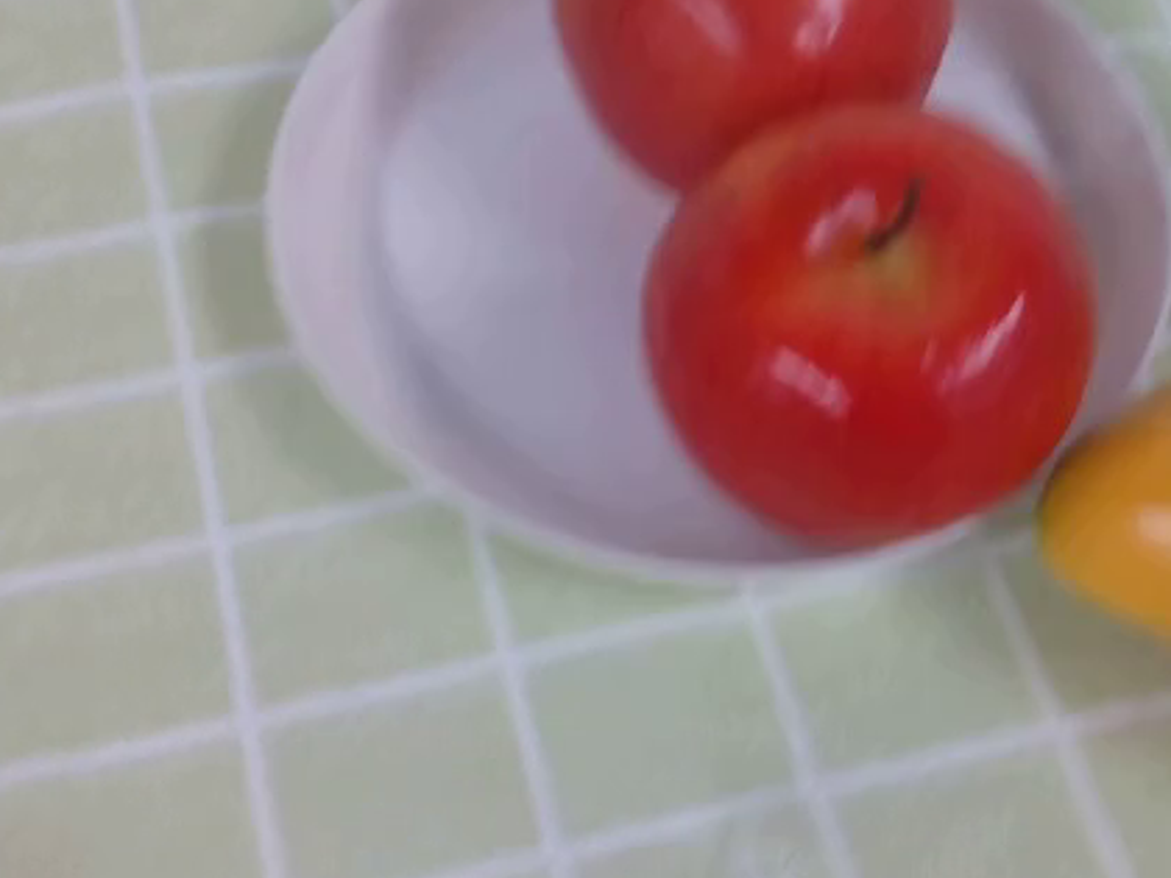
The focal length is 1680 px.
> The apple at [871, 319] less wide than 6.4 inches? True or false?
True
